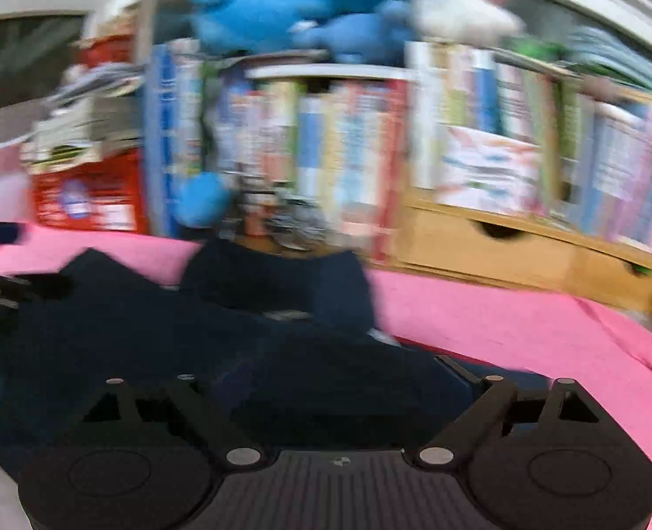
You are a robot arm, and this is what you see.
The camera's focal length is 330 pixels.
the point at (140, 58) depth estimate:
34.4 cm
viewer distance to the point at (176, 29):
37.7 cm
the point at (420, 239) to the point at (178, 246) straight line:
30.1 cm
farther from lens, the point at (261, 86) or the point at (98, 192):
The point at (98, 192)
the point at (420, 239) observed depth:
37.8 cm
camera-to-point at (100, 149) distance:
32.7 cm
the point at (178, 246) camera distance:
38.9 cm
3D dist the point at (100, 149) to the point at (261, 86):
22.2 cm
